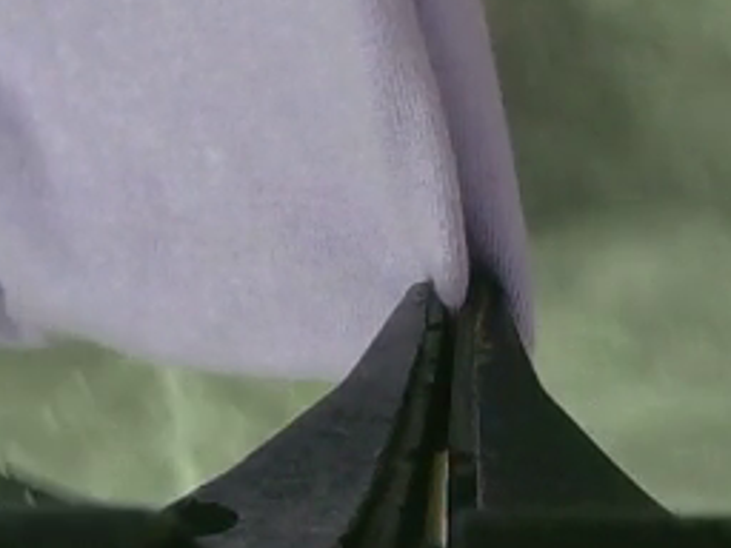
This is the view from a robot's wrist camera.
farther target (the spot at pixel (321, 506), the spot at pixel (389, 38)): spot at pixel (389, 38)
the spot at pixel (455, 415) distance to camera (cm): 10
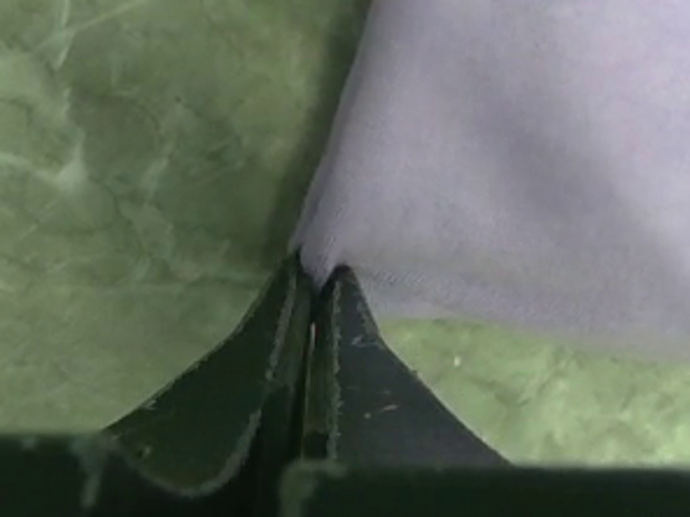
farther target (the spot at pixel (266, 57), the spot at pixel (560, 236)): spot at pixel (560, 236)
the spot at pixel (45, 215) distance to camera (cm): 14
